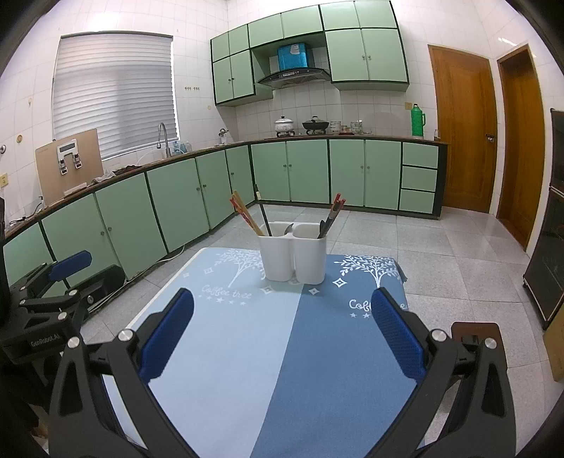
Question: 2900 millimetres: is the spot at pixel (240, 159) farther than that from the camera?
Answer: No.

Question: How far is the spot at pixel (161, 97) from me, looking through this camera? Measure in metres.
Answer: Close to 1.712 metres.

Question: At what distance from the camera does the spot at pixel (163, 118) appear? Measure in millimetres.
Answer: Around 1819 millimetres.

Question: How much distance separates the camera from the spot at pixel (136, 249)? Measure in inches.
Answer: Somewhere near 51.7 inches.

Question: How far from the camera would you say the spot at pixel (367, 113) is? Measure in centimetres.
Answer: About 211.5 centimetres from the camera.

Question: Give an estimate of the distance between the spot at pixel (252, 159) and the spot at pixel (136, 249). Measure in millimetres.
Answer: Approximately 1657 millimetres.

